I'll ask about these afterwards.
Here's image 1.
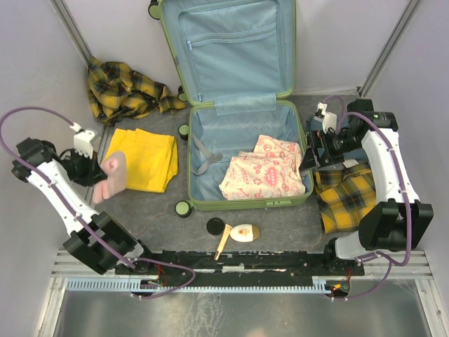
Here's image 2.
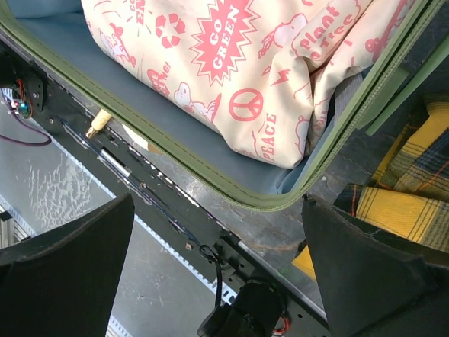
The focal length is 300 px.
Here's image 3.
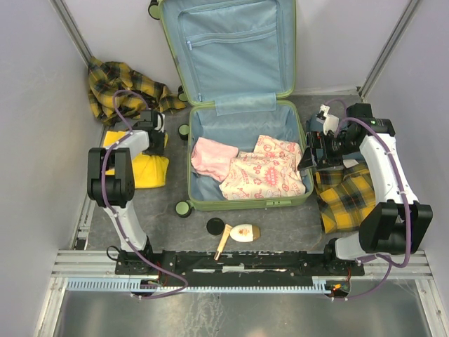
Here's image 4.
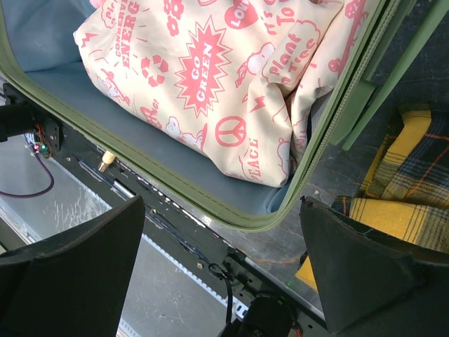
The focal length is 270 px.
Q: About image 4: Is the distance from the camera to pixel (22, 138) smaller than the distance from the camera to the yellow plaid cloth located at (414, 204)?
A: No.
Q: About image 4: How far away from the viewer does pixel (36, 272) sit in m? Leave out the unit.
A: 0.064
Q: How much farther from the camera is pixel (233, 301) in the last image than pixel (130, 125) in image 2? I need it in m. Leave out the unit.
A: 0.175
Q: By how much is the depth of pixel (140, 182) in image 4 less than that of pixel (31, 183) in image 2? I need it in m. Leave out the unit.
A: 0.216
